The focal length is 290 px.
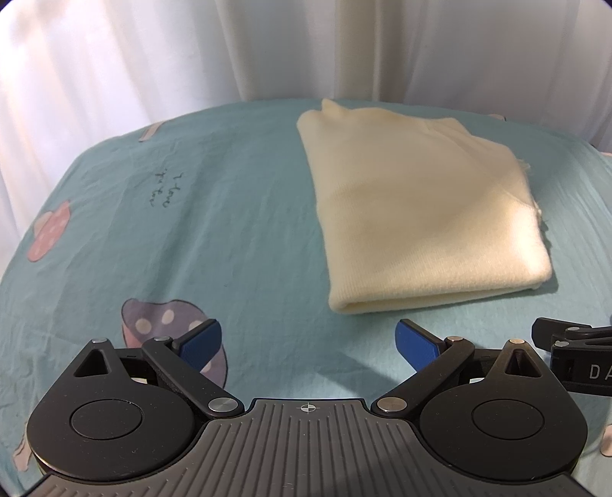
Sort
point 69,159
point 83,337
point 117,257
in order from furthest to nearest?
point 69,159 → point 117,257 → point 83,337

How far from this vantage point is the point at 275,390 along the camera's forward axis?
0.186m

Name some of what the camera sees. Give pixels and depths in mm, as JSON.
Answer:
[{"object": "cream knitted sweater", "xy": [421, 214], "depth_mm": 194}, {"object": "teal bed sheet", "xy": [214, 229], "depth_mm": 292}]

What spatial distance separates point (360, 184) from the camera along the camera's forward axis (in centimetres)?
21.9

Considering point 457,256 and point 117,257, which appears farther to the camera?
point 117,257

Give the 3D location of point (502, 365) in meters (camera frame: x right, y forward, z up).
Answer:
(0.059, 0.068, -0.034)

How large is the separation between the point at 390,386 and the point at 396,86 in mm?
489

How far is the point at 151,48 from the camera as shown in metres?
0.362

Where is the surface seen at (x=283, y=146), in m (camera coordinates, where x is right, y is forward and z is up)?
(-0.029, 0.358, 0.138)

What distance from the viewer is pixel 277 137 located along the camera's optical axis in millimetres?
375

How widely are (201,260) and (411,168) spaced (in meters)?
0.211

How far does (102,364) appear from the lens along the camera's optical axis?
0.074 m

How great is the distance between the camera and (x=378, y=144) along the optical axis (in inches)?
10.02

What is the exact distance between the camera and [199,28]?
349 mm

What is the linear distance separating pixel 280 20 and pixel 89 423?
1.672 feet

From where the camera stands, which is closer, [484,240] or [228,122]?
[484,240]

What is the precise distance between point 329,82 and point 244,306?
411 millimetres

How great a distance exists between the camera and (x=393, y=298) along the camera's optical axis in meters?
0.171
